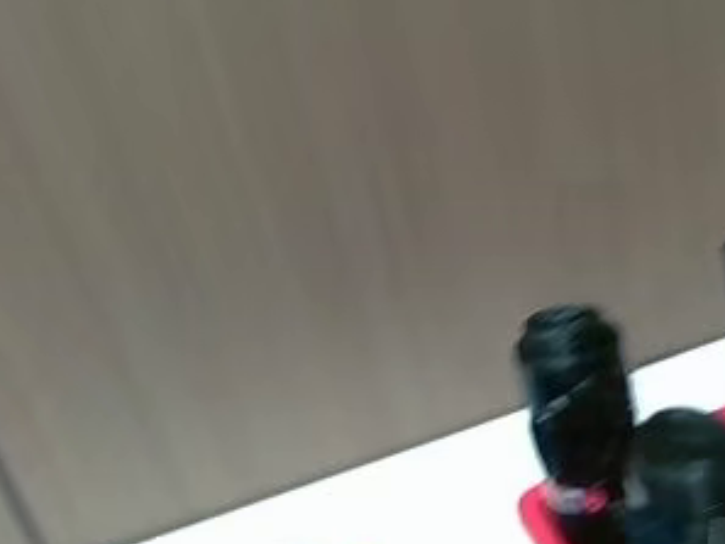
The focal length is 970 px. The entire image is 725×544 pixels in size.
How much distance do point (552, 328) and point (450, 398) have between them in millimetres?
237

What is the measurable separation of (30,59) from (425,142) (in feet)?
0.652

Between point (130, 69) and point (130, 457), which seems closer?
point (130, 69)

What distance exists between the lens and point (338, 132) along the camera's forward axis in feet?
1.668

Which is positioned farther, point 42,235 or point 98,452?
point 98,452

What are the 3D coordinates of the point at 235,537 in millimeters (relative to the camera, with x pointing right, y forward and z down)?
(-70, 557, 150)

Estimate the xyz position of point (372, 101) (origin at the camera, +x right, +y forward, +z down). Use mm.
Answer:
(6, 505, -90)

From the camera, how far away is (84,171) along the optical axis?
0.491 m

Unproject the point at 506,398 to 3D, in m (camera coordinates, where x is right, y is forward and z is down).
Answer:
(0.090, 0.591, 0.078)

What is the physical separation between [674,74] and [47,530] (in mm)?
437

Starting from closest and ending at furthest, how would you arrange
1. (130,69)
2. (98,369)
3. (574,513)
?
(574,513)
(130,69)
(98,369)

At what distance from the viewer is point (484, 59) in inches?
20.05

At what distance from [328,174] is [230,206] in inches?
2.10

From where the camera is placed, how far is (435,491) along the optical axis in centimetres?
55.0

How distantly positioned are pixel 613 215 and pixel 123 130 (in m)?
0.278

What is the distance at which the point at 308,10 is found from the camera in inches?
19.00

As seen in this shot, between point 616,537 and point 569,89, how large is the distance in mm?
257

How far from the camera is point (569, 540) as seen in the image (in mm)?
380

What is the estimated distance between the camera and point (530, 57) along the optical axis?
0.513 m

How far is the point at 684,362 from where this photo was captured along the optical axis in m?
0.596

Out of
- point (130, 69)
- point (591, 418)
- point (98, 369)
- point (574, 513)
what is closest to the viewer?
point (591, 418)

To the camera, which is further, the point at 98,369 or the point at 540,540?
the point at 98,369

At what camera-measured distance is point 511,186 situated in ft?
1.772
